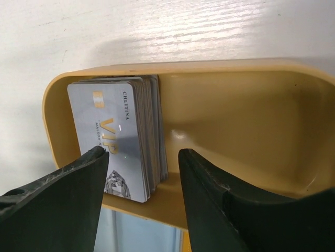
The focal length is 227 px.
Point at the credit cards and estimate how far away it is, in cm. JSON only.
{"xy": [109, 113], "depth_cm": 14.9}
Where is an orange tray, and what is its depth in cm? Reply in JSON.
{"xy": [261, 115], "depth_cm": 13.7}
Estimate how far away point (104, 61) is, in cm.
17.9
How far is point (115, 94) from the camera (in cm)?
14.2
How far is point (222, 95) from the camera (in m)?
0.144
